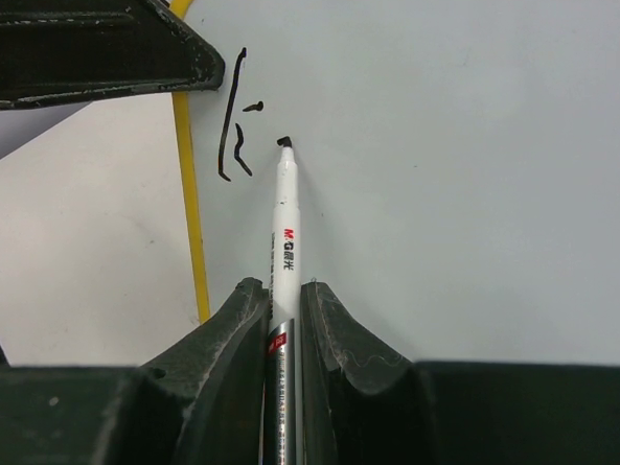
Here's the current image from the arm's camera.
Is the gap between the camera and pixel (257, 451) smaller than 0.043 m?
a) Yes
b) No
b)

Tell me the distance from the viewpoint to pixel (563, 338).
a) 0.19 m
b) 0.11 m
a)

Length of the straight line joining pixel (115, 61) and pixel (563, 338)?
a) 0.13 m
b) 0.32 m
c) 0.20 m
c)

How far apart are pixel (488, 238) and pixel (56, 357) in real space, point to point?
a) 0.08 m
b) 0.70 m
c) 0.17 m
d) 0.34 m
d)

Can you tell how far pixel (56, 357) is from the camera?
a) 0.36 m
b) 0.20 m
a)

